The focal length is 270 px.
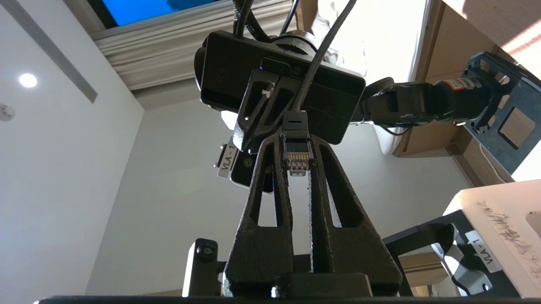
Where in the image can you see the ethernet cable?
(297, 157)

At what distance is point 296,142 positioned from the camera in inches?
4.85
